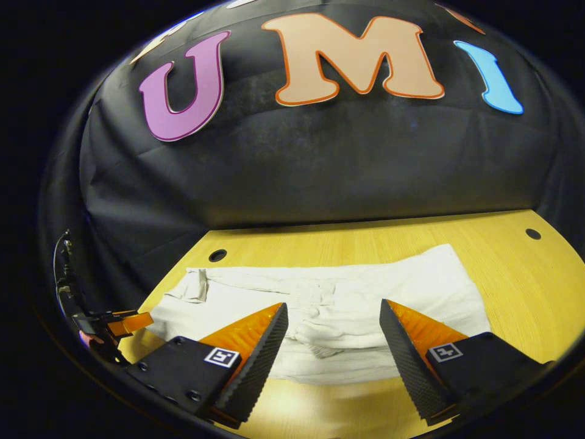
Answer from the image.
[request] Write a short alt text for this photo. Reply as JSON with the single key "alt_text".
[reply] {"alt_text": "Wide-angle view past two gripper fingers of a pale garment on a wooden table, with colorful letters on a black backdrop."}
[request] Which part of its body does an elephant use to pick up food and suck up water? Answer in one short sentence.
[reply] An elephant uses its trunk.
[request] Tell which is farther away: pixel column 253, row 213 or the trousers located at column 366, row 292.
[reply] pixel column 253, row 213
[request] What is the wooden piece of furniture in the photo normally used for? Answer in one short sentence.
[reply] A table is normally used as a flat surface for working or putting things on.
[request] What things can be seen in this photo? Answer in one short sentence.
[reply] There is a white garment on a wooden table, a gripper with two black and orange fingers, another black and orange device at the left, and colorful letters on a black cloth backdrop.
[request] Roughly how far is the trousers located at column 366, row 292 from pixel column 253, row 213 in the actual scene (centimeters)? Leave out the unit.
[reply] 32.4
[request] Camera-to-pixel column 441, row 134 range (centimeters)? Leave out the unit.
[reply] 27.0
